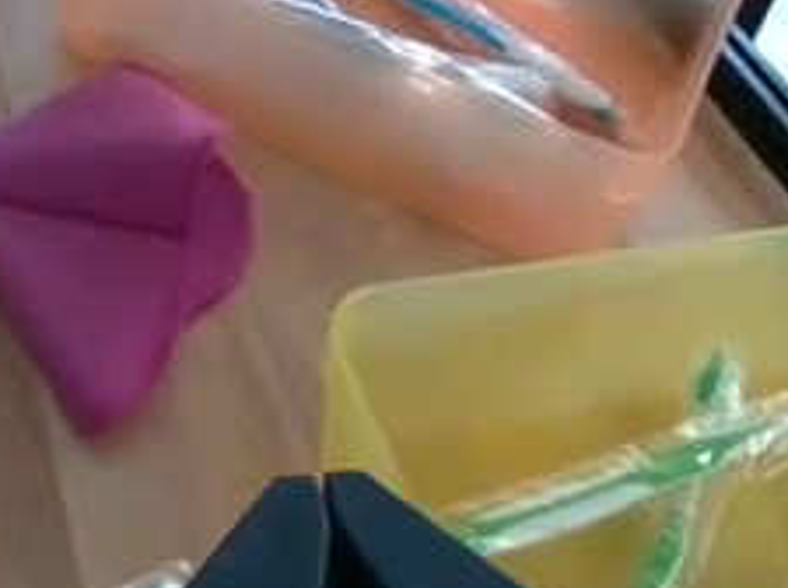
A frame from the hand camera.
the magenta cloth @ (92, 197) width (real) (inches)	4
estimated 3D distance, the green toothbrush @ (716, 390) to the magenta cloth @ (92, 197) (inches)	9
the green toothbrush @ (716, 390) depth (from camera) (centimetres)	37
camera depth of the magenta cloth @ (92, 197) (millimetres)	391
